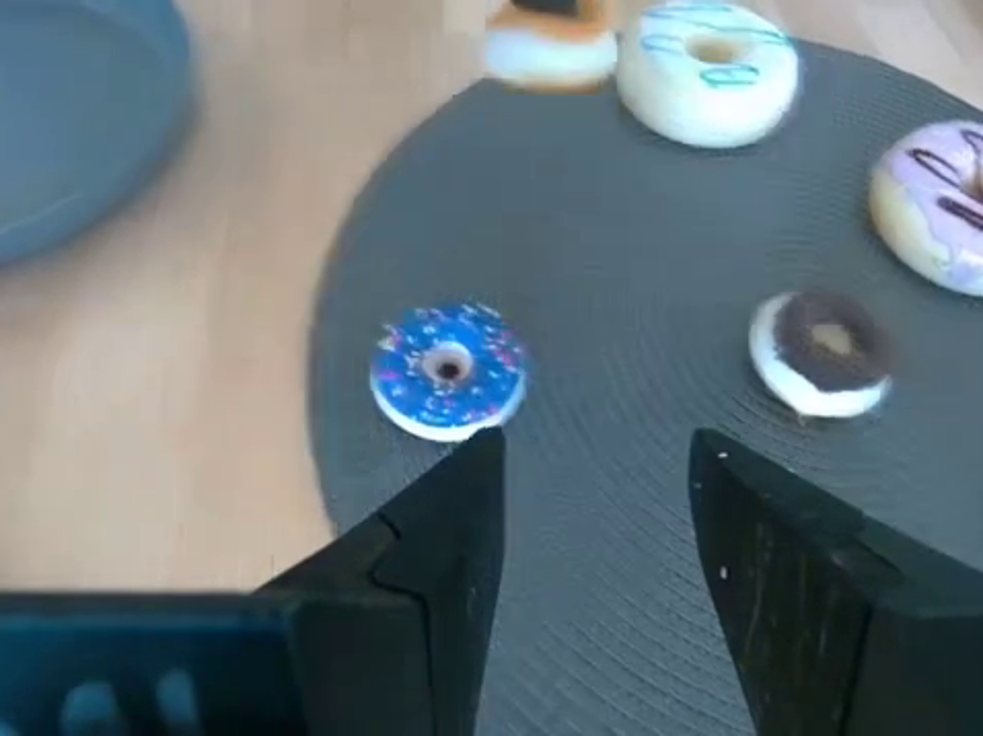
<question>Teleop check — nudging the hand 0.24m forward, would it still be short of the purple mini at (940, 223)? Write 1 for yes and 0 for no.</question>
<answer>0</answer>
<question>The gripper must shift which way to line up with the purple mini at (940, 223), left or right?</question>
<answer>Right</answer>
